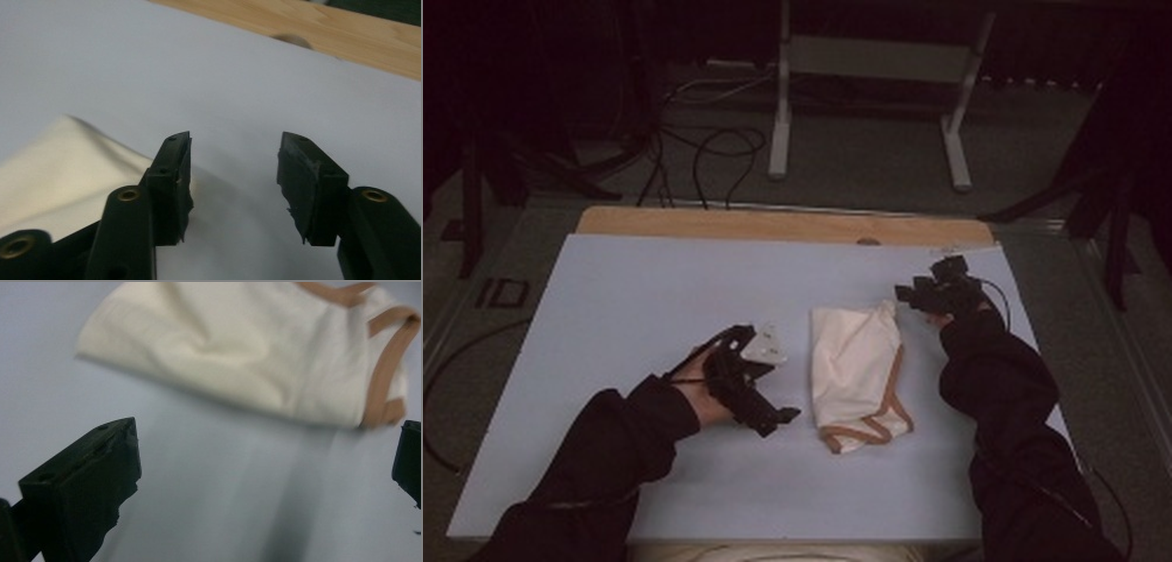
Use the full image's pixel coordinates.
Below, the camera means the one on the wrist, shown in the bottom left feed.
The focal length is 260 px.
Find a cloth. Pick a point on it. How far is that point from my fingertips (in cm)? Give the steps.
Where the fingertips would meet: at (264, 436), depth ≈ 11.4 cm
Cloth: at (240, 353), depth ≈ 19.6 cm
Ahead = object depth - fingertip depth = 19.6 - 11.4 = 8.2 cm
Right of the fingertips ≈ -1.1 cm
Down from the fingertips ≈ -5.8 cm
Straight-line distance = √(ahead² + right² + down²) = √(8.2² + (-1.1)² + (-5.8)²) = 10.1 cm
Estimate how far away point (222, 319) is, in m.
0.211
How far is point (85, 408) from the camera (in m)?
0.182
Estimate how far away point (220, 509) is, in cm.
14.9
